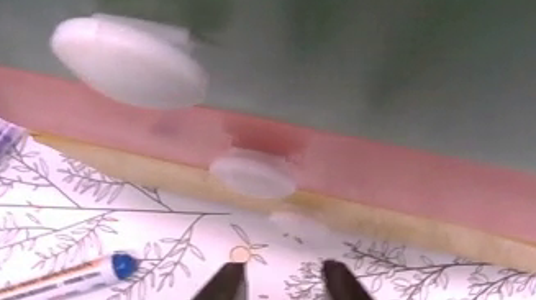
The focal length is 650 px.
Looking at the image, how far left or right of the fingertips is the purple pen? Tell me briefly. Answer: Maybe 13.1 cm left.
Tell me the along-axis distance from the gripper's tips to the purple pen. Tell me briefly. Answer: 12.8 cm ahead.
